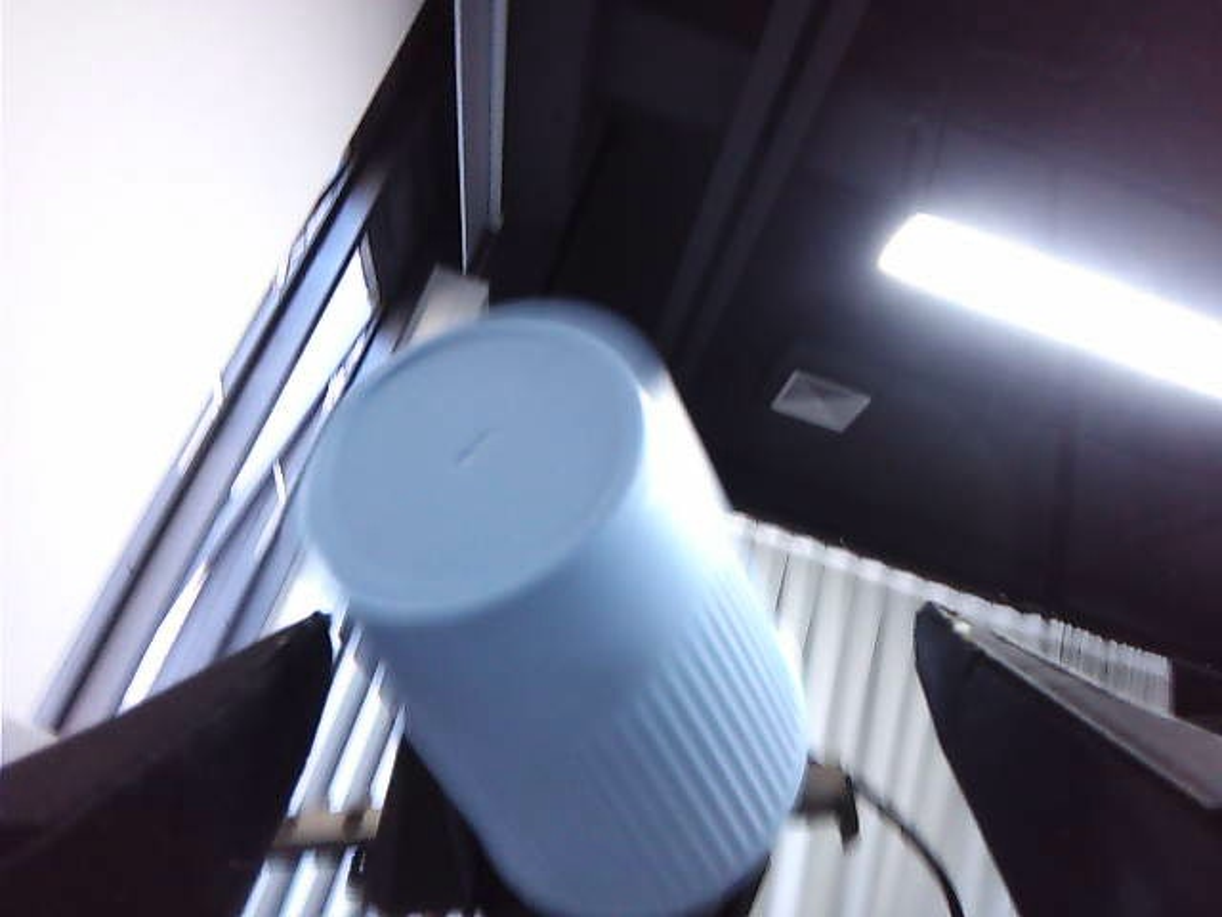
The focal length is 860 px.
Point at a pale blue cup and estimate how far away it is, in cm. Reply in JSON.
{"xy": [516, 505], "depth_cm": 11.6}
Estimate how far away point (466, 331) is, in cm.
13.7
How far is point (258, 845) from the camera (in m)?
0.109
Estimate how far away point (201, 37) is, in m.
1.182
